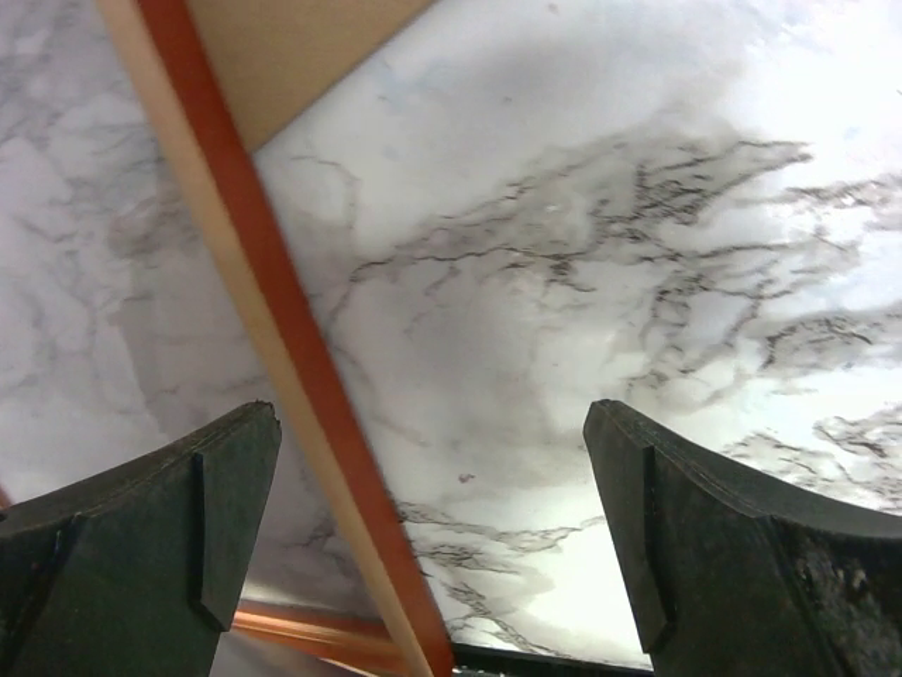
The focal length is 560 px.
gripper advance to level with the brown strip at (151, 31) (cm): 8
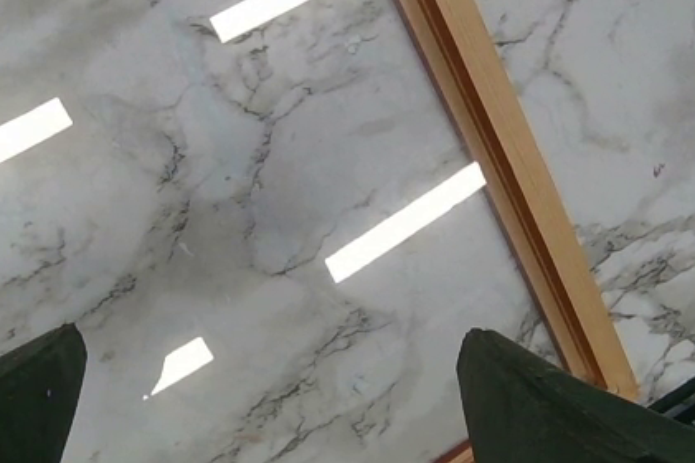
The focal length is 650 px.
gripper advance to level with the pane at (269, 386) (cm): 5
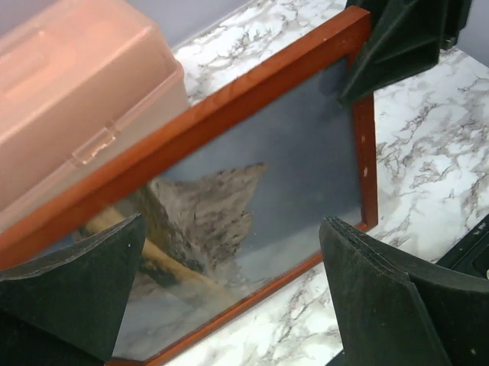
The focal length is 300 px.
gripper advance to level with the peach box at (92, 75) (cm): 32
